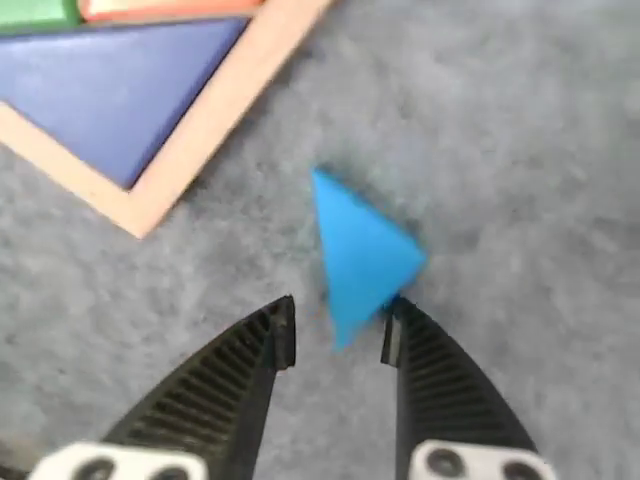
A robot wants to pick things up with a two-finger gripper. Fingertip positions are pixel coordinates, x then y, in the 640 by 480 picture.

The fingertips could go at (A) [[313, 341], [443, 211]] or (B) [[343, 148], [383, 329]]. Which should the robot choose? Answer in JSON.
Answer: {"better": "A", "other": "slips"}

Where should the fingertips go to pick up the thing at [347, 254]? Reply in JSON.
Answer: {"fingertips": [[265, 226], [464, 267]]}

